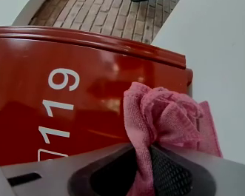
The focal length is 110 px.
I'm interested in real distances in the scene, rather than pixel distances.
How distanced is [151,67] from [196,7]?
16.5 centimetres

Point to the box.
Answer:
(21,107)

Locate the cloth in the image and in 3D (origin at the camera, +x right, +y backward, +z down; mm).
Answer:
[166, 114], at (41, -99, 17)

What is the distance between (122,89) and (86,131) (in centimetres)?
5.8

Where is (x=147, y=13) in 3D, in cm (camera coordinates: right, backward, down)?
(14.7, -62.4, -58.3)

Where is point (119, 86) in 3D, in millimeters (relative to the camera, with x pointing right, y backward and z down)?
(-3, -124, -12)

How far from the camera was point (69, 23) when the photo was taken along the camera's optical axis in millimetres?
554

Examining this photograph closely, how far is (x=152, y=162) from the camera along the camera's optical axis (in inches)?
3.86

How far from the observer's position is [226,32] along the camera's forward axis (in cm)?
8.7

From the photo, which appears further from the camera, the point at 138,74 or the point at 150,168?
the point at 138,74

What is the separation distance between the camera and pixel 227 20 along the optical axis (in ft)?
0.27

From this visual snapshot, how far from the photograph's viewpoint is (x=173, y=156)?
0.07 metres

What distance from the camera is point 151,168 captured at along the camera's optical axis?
9.8cm

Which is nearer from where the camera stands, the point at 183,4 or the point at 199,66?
the point at 199,66

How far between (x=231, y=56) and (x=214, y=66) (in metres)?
0.03

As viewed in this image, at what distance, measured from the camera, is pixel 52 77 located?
0.12 m

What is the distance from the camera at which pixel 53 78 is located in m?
0.12

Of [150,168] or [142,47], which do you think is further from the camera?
[142,47]

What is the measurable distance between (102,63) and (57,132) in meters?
0.09
